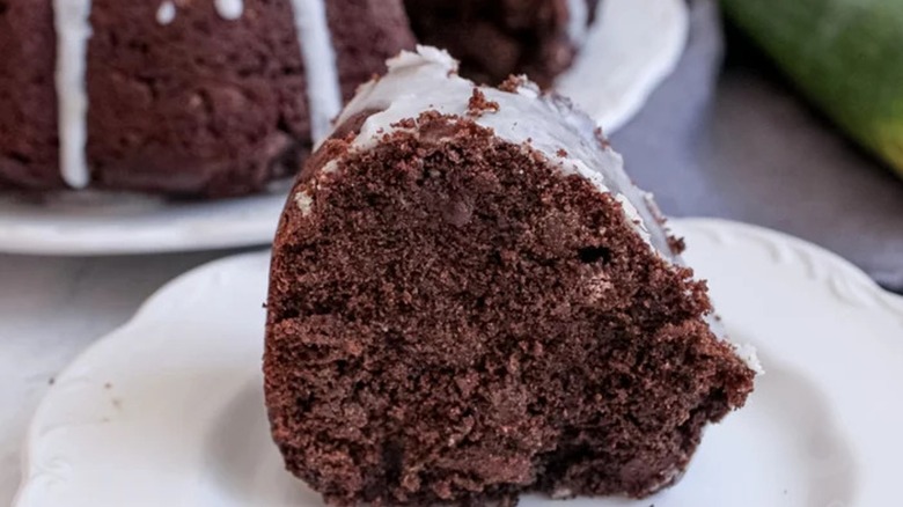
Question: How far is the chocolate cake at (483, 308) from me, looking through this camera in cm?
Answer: 32.6cm

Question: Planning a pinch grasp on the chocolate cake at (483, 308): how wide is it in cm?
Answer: 8.3cm

